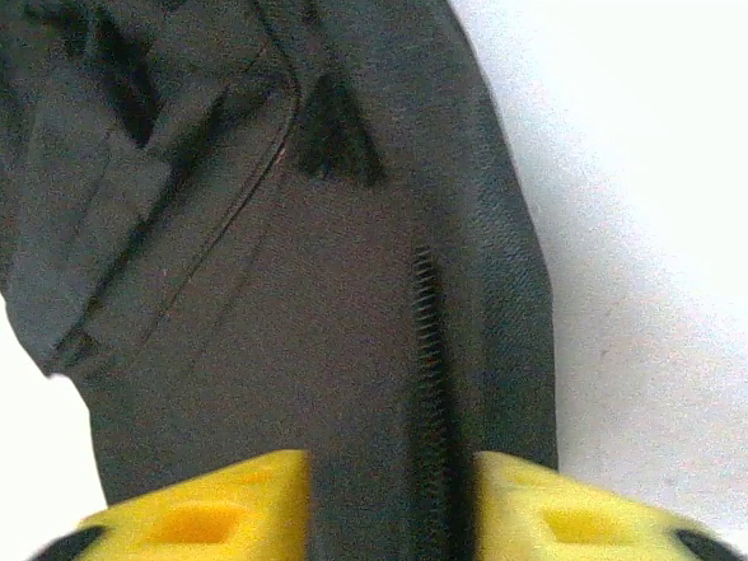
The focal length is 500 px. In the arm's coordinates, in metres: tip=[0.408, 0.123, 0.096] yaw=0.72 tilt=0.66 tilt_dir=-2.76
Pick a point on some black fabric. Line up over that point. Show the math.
Black fabric: pixel (200, 261)
Where the gripper would land: (463, 414)
Error right in the image ~ -0.127 m
Error up in the image ~ 0.019 m
Image right, in the arm's axes = (cos(yaw), sin(yaw)) = (cos(0.72), sin(0.72)) = (0.752, 0.659)
Image up, in the arm's axes = (-sin(yaw), cos(yaw)) = (-0.659, 0.752)
Move = error right * image right + error up * image up = -0.127 * (0.752, 0.659) + 0.019 * (-0.659, 0.752) = (-0.108, -0.069) m
New position = tip + move = (0.408, 0.123) + (-0.108, -0.069) = (0.300, 0.054) m
Length of the move = sqrt((-0.108)**2 + (-0.069)**2) = 0.128 m
Already lined up (within 0.02 m)? 0.128 >= 0.02, so no
